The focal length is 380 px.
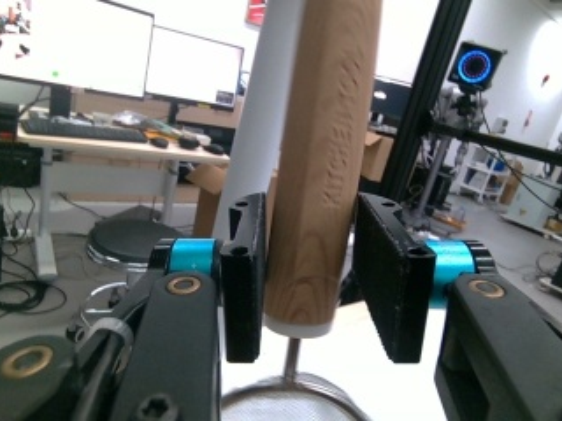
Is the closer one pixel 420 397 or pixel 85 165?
pixel 420 397

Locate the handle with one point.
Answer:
(317, 176)

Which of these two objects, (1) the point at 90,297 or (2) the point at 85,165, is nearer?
(1) the point at 90,297

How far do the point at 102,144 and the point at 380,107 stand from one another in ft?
10.079

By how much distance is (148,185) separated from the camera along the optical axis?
2118mm

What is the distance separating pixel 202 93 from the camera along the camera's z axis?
2.015 metres

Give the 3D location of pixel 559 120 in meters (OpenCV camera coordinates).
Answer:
(4.011, -1.304, 5.506)

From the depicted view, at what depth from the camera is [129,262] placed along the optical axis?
1147 millimetres

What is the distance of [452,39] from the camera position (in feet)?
4.563

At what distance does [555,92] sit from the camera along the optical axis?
5415 mm

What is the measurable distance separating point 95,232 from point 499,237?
14.955 ft

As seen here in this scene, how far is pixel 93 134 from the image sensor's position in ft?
5.024

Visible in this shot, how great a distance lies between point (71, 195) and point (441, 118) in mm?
2301

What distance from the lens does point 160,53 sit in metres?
1.802

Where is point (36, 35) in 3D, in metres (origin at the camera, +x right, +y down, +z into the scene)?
(-0.925, -0.660, 1.415)

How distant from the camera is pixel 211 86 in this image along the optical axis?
2.027 metres

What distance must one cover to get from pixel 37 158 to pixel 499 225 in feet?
17.292

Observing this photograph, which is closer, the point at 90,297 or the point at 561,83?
the point at 90,297
